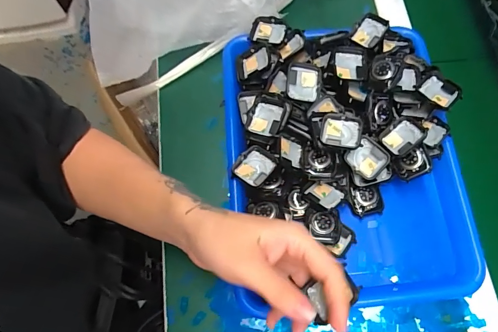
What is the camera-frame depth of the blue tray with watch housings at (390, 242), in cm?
37.9
